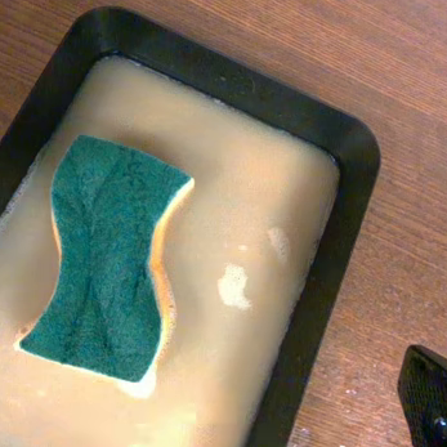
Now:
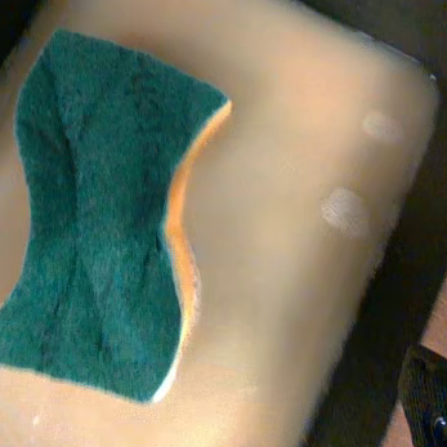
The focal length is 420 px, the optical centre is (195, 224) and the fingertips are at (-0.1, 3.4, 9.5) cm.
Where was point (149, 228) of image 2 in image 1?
[138, 263]
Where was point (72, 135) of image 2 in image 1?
[88, 202]
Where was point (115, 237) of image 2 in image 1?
[116, 269]
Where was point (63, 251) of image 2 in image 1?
[81, 280]
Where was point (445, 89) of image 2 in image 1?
[342, 167]
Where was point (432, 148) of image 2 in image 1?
[335, 207]
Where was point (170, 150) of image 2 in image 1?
[153, 211]
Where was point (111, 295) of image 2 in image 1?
[113, 308]
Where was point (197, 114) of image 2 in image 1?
[170, 188]
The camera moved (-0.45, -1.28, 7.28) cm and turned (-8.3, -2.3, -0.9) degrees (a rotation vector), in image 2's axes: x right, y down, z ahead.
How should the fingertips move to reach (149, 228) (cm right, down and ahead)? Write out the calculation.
Same point in image 1: (138, 263)
Lens distortion: small
Corrected for the turn = (138, 263) rotated by (8.3, 2.3, 0.9) degrees = (155, 201)
Shift in y = 201 - 228 = -27 px
Pixels from centre = 201 - 224 = -23 px
Depth = (focal length × move down - pixels from centre × move ahead) / shift = (420 × (-1.28) - (-23) × 7.28) / (-27) = (-537.6 - (-167.44)) / (-27) = -370.16 / (-27) = 13.7 cm
Right of the camera = (x - centre x) × depth / focal length = (149 - 195) × 13.7 / 420 = -1.5 cm
Down from the camera = (y - centre y) × depth / focal length = (228 - 224) × 13.7 / 420 = 0.1 cm
Offset = (right, down, depth) - fingertips = (-1.5, 0.1, 13.7) - (-0.1, 3.4, 9.5) = (-1.4, -3.3, 4.2) cm
Would the fingertips close on that exact spot? no
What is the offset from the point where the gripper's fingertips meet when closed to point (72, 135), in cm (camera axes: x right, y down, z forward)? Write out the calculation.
Same point in image 1: (88, 202)
Lens distortion: small
Corrected for the turn = (88, 202) rotated by (8.3, 2.3, 0.9) degrees = (105, 139)
Shift in x = 105 - 72 = 33 px
Pixels from centre = 105 - 195 = -90 px
Depth = (focal length × move right - pixels from centre × move ahead) / shift = (420 × (-0.45) - (-90) × 7.28) / 33 = (-189 - (-655.2)) / 33 = 466.2 / 33 = 14.1 cm
Right of the camera = (x - centre x) × depth / focal length = (72 - 195) × 14.1 / 420 = -4.1 cm
Down from the camera = (y - centre y) × depth / focal length = (135 - 224) × 14.1 / 420 = -3.0 cm
Offset = (right, down, depth) - fingertips = (-4.1, -3.0, 14.1) - (-0.1, 3.4, 9.5) = (-4.0, -6.4, 4.6) cm
Would the fingertips close on that exact spot? no
